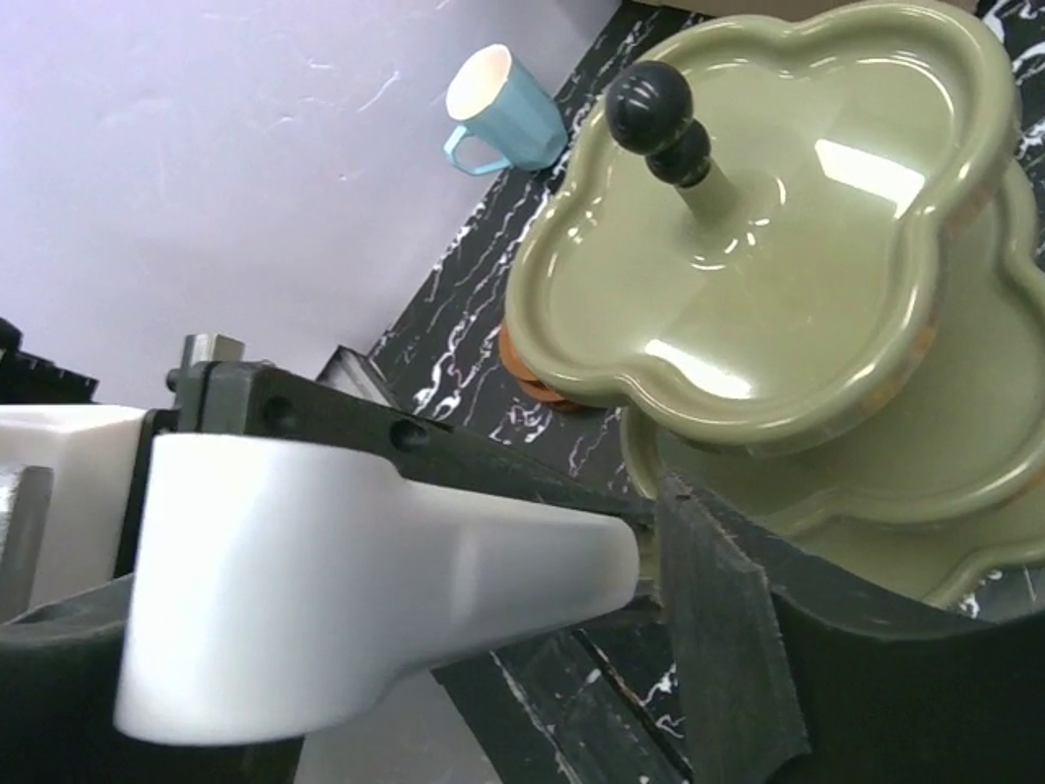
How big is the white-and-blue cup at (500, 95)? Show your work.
Physical size ≈ 11.4 cm
Edge pixels: (495, 44), (508, 166)
Apparent size = √((508 - 495)² + (166 - 44)²) = 123 px
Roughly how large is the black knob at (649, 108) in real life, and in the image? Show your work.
Physical size ≈ 4.5 cm
Edge pixels: (633, 66), (679, 186)
Apparent size = √((679 - 633)² + (186 - 66)²) = 129 px
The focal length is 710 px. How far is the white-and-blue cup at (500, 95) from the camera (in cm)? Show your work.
Distance = focal length · physical size / apparent size = 710 · 11.4 / 123 = 65.8 cm
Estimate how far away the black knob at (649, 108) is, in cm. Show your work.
Distance = focal length · physical size / apparent size = 710 · 4.5 / 129 = 24.8 cm
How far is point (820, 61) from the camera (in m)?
0.281
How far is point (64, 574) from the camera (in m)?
0.130
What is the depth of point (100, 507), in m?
0.140
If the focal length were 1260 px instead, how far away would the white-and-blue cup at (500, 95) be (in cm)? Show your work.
Distance = focal length · physical size / apparent size = 1260 · 11.4 / 123 = 116.8 cm
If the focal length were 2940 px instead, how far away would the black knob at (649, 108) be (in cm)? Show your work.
Distance = focal length · physical size / apparent size = 2940 · 4.5 / 129 = 102.6 cm
